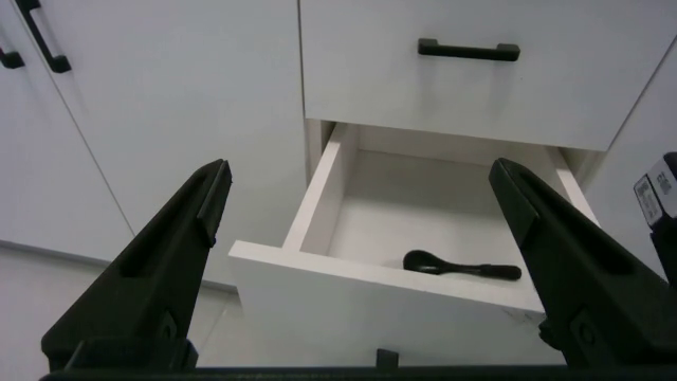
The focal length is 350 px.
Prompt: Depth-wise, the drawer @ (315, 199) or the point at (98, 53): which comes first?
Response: the drawer @ (315, 199)

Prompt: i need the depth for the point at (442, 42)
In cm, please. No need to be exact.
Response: around 38 centimeters

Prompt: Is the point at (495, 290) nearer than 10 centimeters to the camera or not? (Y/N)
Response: N

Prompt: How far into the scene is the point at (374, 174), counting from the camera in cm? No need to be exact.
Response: around 64 centimeters

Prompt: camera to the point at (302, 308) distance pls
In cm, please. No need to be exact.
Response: around 32 centimeters

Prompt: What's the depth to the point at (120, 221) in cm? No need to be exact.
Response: around 68 centimeters

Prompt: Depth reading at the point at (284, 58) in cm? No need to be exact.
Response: around 42 centimeters

